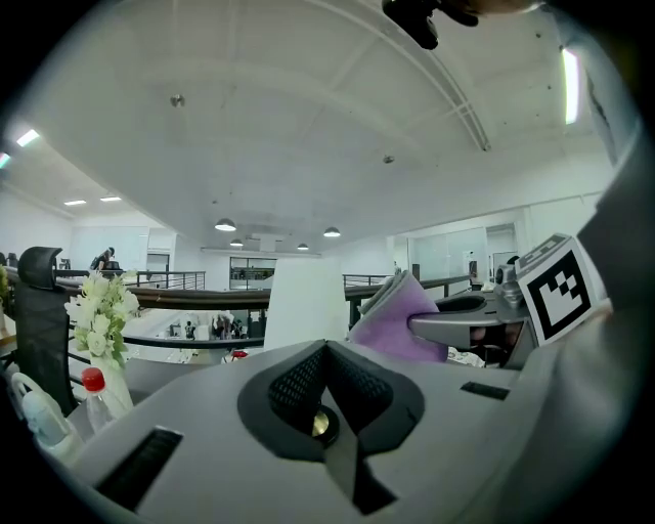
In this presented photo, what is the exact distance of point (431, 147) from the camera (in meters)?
2.32

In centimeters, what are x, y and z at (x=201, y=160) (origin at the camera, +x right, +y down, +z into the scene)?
(-268.4, -215.5, 234.4)

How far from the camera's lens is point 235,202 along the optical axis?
4137 millimetres

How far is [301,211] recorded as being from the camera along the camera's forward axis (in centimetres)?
515.8

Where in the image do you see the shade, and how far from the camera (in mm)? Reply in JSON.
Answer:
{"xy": [303, 247], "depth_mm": 6756}

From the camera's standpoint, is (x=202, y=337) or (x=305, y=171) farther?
(x=202, y=337)

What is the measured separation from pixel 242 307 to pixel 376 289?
0.75 metres

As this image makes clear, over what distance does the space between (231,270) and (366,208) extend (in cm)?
627.0

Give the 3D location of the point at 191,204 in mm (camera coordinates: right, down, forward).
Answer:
(-4124, -1749, 3602)

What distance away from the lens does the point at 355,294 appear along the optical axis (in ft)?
2.79

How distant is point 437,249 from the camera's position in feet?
14.21

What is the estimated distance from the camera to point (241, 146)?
233.7 centimetres

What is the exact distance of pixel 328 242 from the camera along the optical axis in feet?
23.06

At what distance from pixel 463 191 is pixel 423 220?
104.0cm

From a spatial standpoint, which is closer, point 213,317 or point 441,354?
point 441,354

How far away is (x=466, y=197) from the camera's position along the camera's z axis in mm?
2220

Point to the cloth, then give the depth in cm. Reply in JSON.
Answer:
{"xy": [404, 319], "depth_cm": 17.6}

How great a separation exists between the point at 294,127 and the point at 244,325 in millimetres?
8020

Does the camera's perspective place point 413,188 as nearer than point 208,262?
Yes
